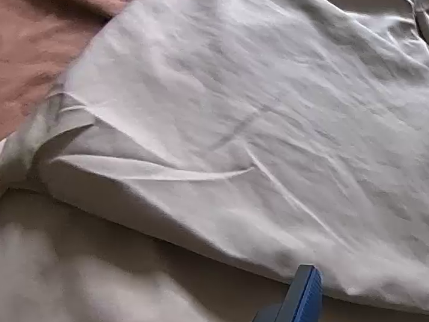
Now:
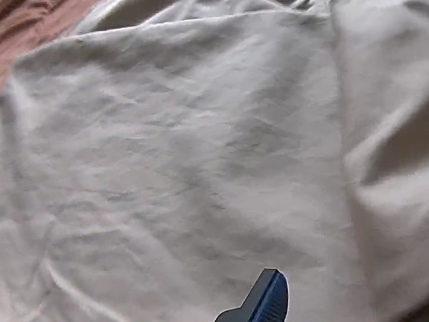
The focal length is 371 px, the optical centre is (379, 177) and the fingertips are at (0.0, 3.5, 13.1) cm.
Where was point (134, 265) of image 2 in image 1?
[339, 191]
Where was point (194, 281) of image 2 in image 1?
[384, 225]
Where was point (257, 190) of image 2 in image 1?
out of view
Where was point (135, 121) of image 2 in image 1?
[342, 89]
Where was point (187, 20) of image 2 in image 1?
[385, 40]
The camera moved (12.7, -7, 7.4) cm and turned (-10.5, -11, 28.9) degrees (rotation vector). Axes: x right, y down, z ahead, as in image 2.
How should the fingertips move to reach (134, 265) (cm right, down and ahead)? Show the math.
Match in image 1: (339, 191)
Lens distortion: too large to triangulate
Estimated depth ≈ 14.0 cm
Right of the camera ≈ -11.3 cm
Down from the camera ≈ 4.1 cm
From the fingertips = (right, down, depth) - fingertips = (-11.3, 4.1, 14.0) - (0.0, 3.5, 13.1) = (-11.3, 0.6, 0.9) cm
Between the fingers? no
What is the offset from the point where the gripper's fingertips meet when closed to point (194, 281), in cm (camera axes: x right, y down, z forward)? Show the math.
Match in image 1: (384, 225)
Lens distortion: too large to triangulate
Estimated depth ≈ 14.0 cm
Right of the camera ≈ -7.9 cm
Down from the camera ≈ 4.4 cm
From the fingertips = (right, down, depth) - fingertips = (-7.9, 4.4, 14.0) - (0.0, 3.5, 13.1) = (-7.9, 0.9, 0.9) cm
Between the fingers? no
